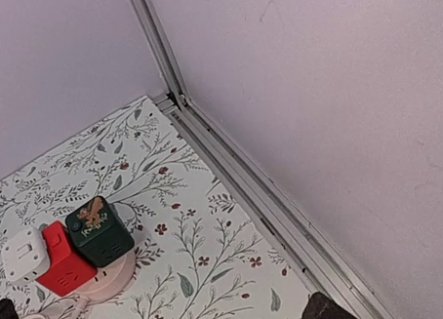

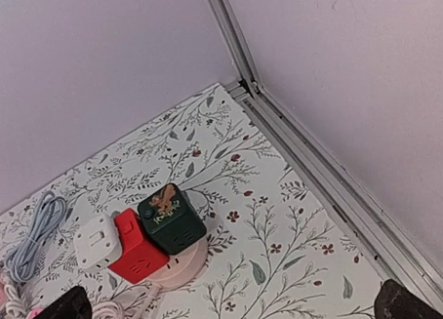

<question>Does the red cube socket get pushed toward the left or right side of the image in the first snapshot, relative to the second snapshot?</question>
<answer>left</answer>
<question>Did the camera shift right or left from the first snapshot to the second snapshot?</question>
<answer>left</answer>
